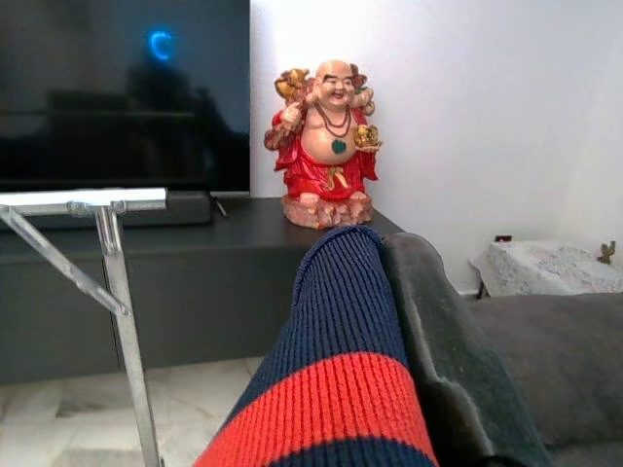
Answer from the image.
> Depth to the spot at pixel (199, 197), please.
1.056 m
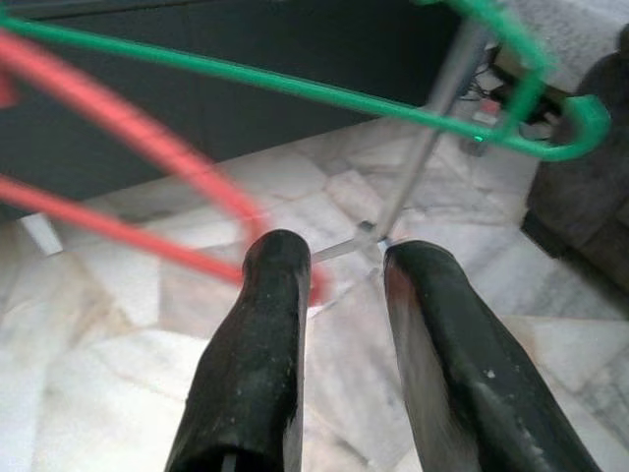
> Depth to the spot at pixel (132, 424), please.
0.730 m
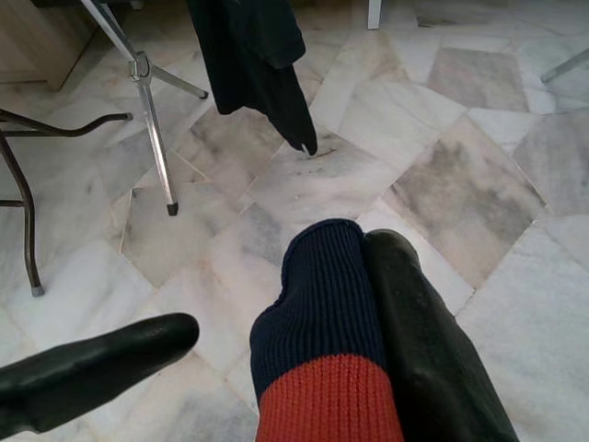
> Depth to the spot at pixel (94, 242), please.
1.022 m
